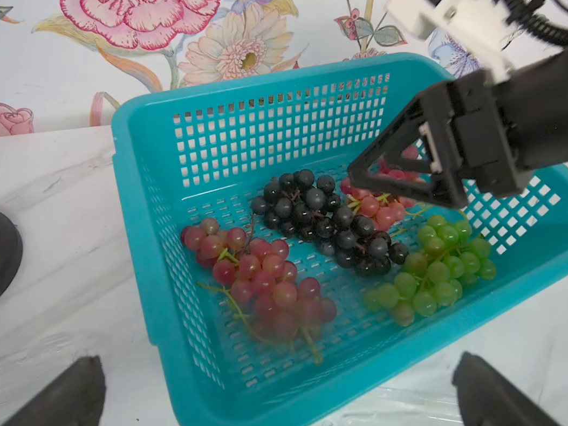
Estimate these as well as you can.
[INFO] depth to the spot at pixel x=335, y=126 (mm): 406
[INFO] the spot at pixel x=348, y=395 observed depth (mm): 190
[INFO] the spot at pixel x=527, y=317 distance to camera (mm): 348
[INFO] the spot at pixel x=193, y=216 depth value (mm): 362
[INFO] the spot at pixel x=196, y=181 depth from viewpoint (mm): 365
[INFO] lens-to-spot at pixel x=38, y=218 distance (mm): 343
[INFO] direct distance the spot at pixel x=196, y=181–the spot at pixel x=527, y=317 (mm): 336
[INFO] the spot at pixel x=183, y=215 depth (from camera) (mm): 361
